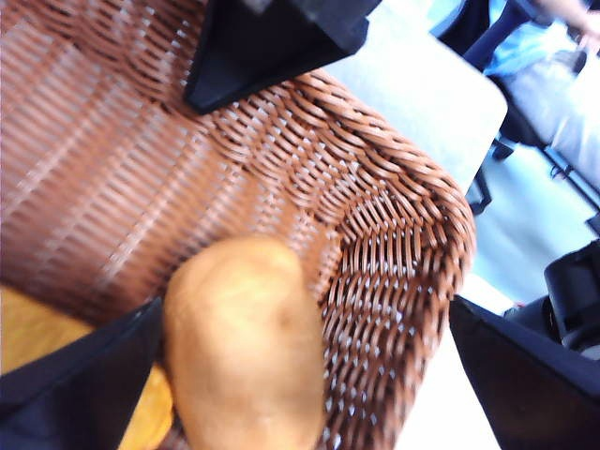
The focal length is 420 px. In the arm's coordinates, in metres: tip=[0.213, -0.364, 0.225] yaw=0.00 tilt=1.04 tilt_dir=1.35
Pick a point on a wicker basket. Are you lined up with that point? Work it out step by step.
Wicker basket: at (122, 182)
Where the gripper would land, going straight down: (260, 368)
Gap right in the image: about -0.073 m
Gap up in the image: about 0.084 m
Image right, in the arm's axes = (cos(yaw), sin(yaw)) = (cos(0.00), sin(0.00)) = (1.000, 0.000)
Image up, in the arm's axes = (-sin(yaw), cos(yaw)) = (0.000, 1.000)
Move = gap right * image right + gap up * image up = -0.073 * (1.000, 0.000) + 0.084 * (0.000, 1.000) = (-0.073, 0.084) m
Target = tip + move = (0.213, -0.364) + (-0.073, 0.084) = (0.140, -0.280) m
Distance to move = sqrt((-0.073)^2 + 0.084^2) = 0.111 m
Lined up (within 0.02 m)? 0.111 >= 0.02, so no
